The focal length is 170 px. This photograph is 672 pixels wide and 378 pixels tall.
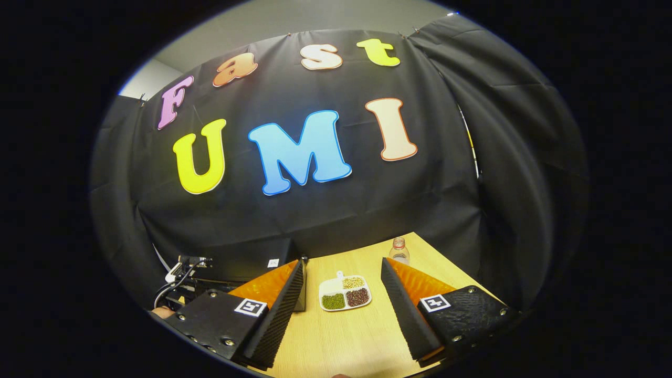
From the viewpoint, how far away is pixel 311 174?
638 mm

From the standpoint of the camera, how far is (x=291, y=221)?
65.2cm

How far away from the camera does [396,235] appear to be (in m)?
0.73

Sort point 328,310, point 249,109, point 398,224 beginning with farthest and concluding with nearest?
point 398,224 > point 249,109 > point 328,310

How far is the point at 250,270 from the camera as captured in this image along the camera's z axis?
38.2cm

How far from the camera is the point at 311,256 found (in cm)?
68.9

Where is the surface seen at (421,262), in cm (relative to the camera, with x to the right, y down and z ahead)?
(30.1, 28.3, 50.8)

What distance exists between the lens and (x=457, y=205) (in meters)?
0.73

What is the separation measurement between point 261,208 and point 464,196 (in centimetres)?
100.5

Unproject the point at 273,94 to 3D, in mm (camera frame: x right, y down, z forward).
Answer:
(-276, -476, 565)

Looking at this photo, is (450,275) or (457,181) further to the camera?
(457,181)

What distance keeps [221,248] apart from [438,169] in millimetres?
1095

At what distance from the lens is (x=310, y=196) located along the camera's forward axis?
0.65 m

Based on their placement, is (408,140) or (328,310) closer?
(328,310)

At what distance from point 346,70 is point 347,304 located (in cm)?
106.1

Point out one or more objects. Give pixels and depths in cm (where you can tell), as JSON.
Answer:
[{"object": "oven", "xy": [257, 260]}, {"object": "plastic bottle", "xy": [399, 251], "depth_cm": 36.5}, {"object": "wooden table", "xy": [336, 336]}]

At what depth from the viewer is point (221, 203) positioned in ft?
1.91

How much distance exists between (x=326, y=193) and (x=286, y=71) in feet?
2.24
